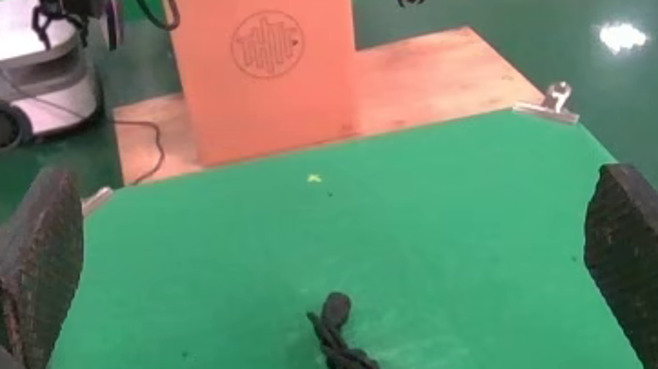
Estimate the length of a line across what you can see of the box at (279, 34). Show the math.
Physical size ≈ 32.9 cm
Edges: (176, 54), (351, 21)
Size in pixels = √((351 - 176)² + (54 - 21)²) = 178 px
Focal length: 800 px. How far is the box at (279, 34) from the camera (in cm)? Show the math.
Depth = focal length × physical size / size in pixels = 800 × 32.9 / 178 = 147.9 cm
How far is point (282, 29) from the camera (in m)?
1.463
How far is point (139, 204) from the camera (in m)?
0.787
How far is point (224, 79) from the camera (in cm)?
150.5
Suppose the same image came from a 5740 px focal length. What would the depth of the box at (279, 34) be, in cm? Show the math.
Depth = focal length × physical size / size in pixels = 5740 × 32.9 / 178 = 1060.9 cm
